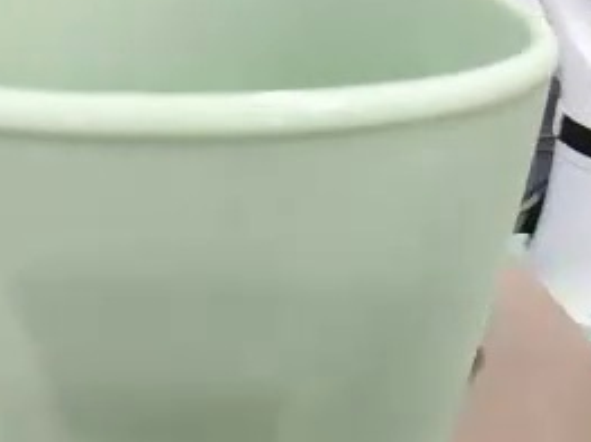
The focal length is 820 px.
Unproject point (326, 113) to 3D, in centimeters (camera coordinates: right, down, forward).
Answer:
(0.2, -0.7, 5.6)

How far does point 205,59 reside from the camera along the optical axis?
126 millimetres

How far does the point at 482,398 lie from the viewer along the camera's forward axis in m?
0.449

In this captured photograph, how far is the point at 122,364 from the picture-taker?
0.063 m

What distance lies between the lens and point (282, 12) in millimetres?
121

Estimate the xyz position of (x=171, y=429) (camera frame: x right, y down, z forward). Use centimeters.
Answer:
(-1.0, 1.8, 6.7)

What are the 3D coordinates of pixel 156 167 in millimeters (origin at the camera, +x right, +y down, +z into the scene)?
(-9, -4, 55)

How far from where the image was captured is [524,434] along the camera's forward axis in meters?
0.421

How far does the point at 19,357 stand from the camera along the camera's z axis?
63 mm

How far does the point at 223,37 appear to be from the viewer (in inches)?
4.91

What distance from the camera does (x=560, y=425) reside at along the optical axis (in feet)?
1.403

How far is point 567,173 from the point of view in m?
0.726
